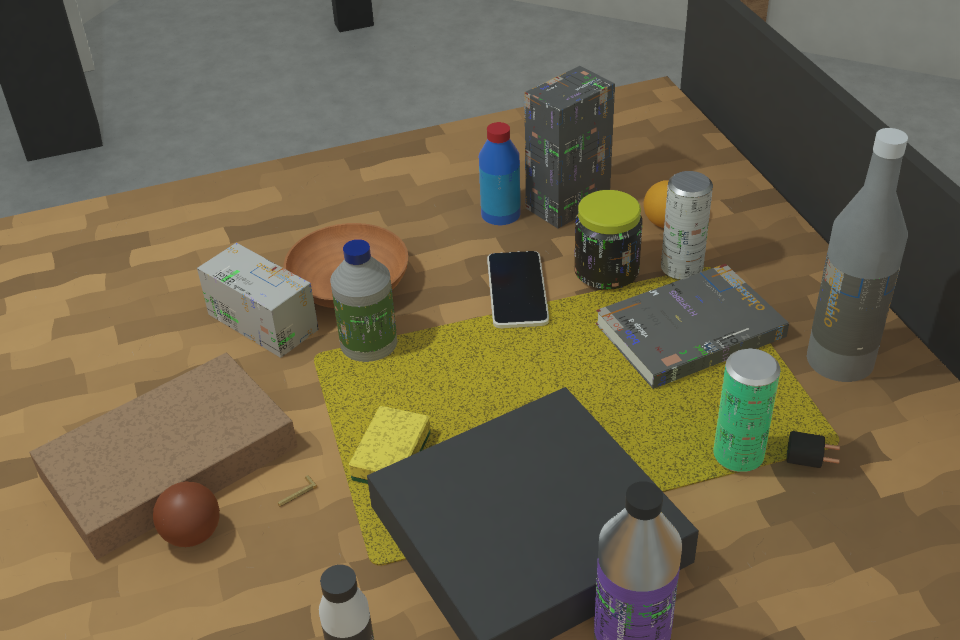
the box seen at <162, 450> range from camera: 1.21 m
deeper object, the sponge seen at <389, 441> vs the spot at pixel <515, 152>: The spot at pixel <515, 152>
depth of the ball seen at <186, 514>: 1.13 m
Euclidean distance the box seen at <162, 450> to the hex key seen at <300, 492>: 0.15 m
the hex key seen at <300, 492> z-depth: 1.21 m
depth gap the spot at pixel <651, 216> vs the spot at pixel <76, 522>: 0.36 m
